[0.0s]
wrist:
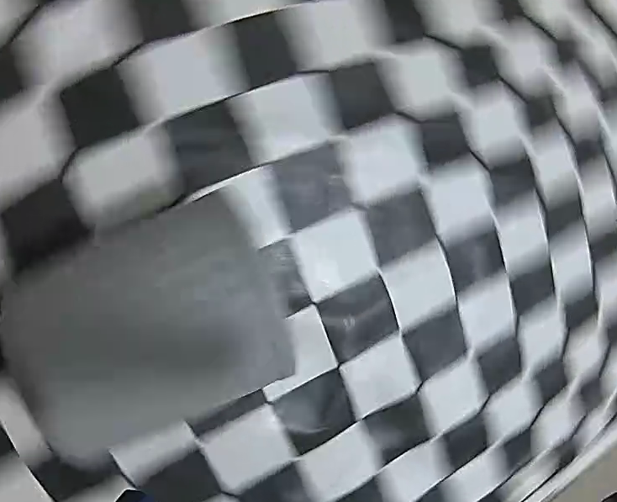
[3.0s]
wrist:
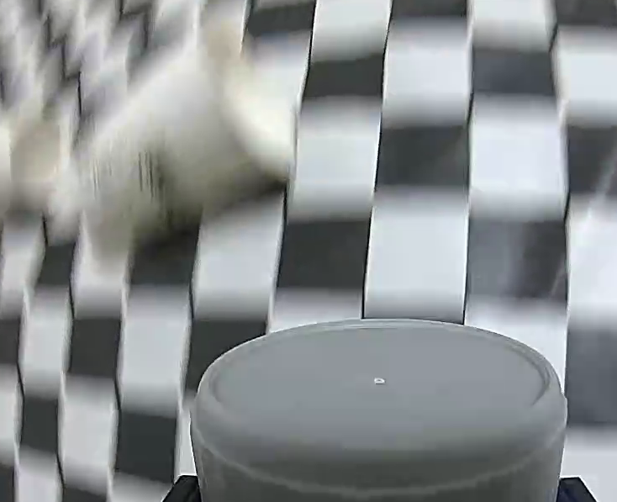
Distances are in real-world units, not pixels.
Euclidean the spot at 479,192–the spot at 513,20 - 3.6 inches.
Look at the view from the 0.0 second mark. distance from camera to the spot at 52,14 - 8.7 inches.
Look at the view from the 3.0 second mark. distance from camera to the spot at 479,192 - 7.4 inches.
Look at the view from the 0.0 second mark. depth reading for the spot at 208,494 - 10.7 inches.
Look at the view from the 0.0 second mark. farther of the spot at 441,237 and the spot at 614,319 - The spot at 614,319.
